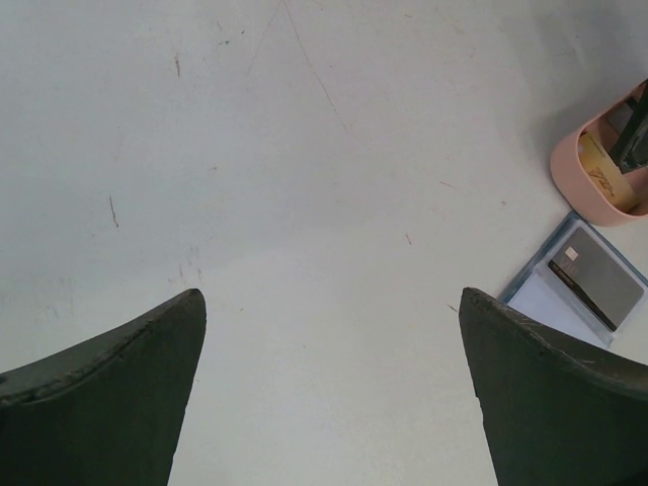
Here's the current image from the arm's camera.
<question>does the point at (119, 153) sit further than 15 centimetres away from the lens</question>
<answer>yes</answer>
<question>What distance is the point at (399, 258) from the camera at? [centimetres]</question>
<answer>37.2</answer>
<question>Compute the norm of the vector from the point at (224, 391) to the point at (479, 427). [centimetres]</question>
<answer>20.7</answer>
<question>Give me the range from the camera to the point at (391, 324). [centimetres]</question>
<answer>35.8</answer>
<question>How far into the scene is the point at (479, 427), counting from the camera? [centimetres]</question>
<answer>35.0</answer>
